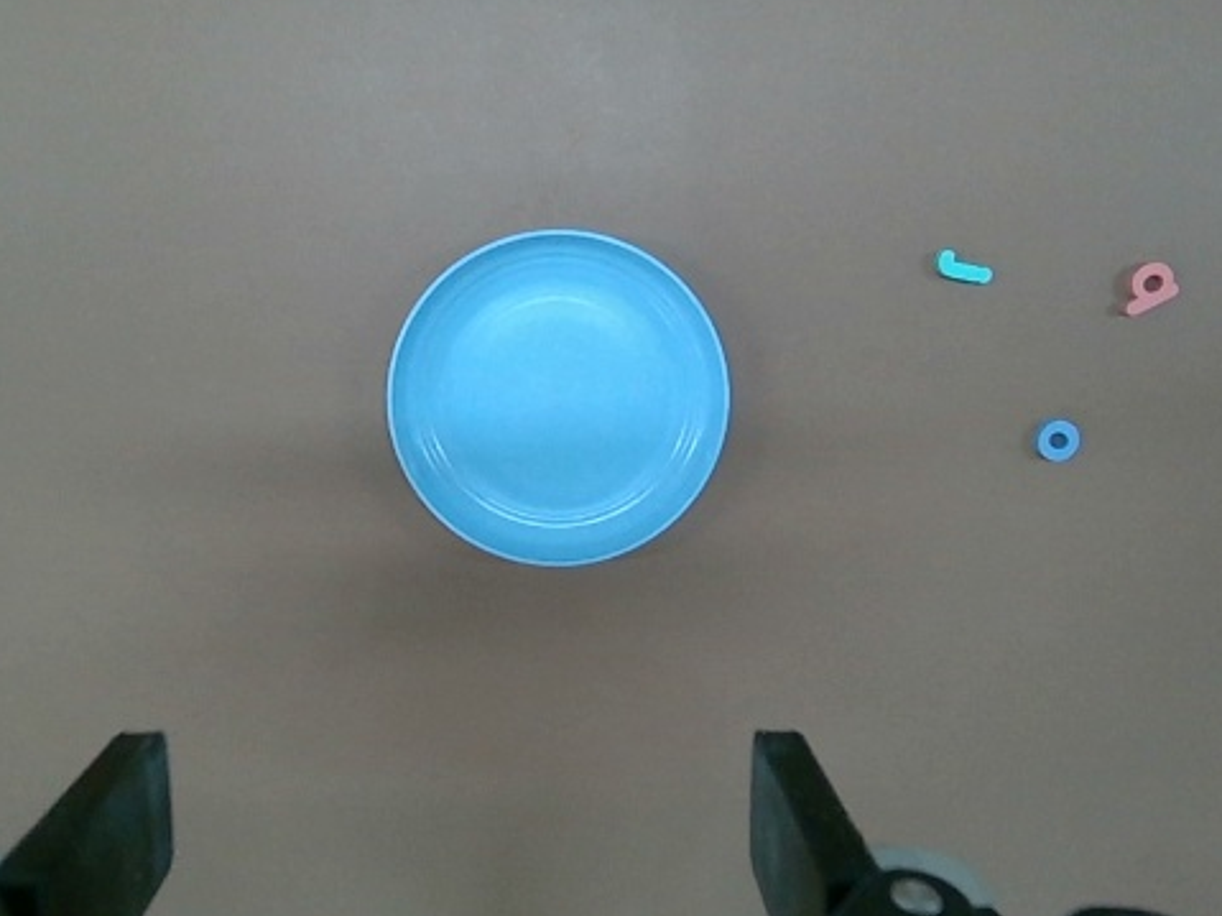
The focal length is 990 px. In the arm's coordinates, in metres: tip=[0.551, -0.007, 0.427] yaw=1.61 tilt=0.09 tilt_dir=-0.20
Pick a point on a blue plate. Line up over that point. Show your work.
Blue plate: at (559, 368)
Going straight down, the gripper lands at: (524, 354)
Gap right in the image ≈ 0.021 m
Gap up in the image ≈ -0.009 m
Image right, in the arm's axes = (cos(yaw), sin(yaw)) = (cos(1.61), sin(1.61)) = (-0.039, 0.999)
Image up, in the arm's axes = (-sin(yaw), cos(yaw)) = (-0.999, -0.039)
Move = gap right · image right + gap up · image up = 0.021 · (-0.039, 0.999) + (-0.009) · (-0.999, -0.039) = (0.008, 0.021) m
Target = tip + move = (0.551, -0.007) + (0.008, 0.021) = (0.559, 0.014) m
Length of the move = √(0.008² + 0.021²) = 0.022 m
Lined up to begin with (within 0.02 m)? 0.022 ≥ 0.02, so no
